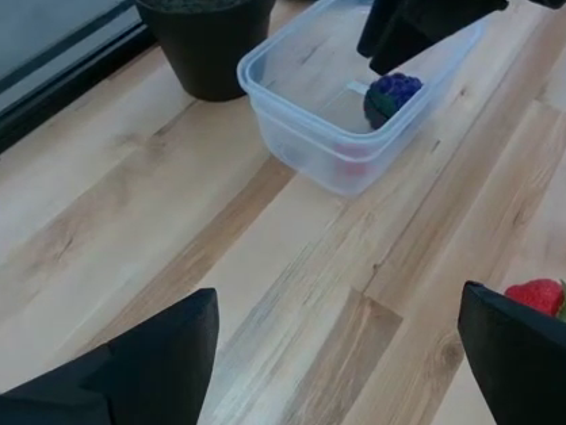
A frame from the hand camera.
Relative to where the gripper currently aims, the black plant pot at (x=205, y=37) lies 8.1 centimeters left and 8.0 centimeters up.
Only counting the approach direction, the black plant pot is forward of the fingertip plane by 27.1 centimeters.
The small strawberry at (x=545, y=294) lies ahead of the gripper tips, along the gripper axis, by 14.8 centimeters.
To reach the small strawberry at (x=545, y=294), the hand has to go right.
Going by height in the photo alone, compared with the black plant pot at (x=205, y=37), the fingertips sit lower.
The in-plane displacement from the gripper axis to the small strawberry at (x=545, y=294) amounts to 14.7 centimeters right and 7.7 centimeters down.
